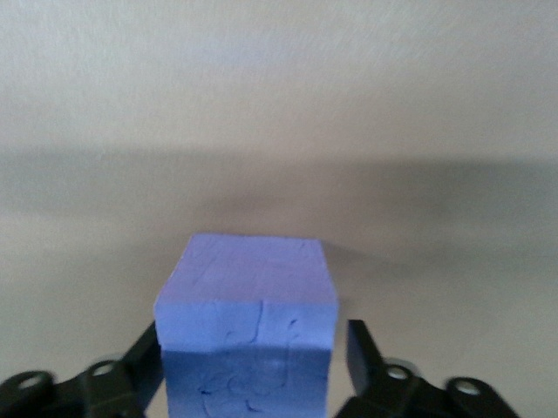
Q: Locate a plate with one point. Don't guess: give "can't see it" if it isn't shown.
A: can't see it
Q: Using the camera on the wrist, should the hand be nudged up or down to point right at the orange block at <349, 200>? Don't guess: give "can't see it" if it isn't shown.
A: can't see it
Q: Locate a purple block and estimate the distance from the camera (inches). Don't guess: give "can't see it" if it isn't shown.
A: <246, 336>, 4.5 in
